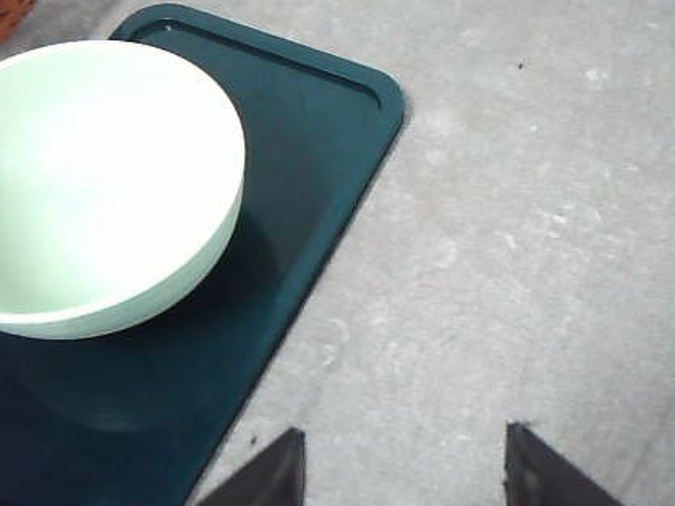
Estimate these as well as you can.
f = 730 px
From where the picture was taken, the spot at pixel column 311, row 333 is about 0.32 metres away.
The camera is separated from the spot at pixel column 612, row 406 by 0.29 metres.
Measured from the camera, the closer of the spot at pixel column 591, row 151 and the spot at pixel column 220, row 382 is the spot at pixel column 220, row 382.
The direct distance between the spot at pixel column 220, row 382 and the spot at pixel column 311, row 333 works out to 0.04 metres.
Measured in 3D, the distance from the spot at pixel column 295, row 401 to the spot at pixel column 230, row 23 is 0.22 metres.
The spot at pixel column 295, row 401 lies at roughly 0.30 metres from the camera.
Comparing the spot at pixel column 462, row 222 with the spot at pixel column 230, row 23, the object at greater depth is the spot at pixel column 230, row 23.
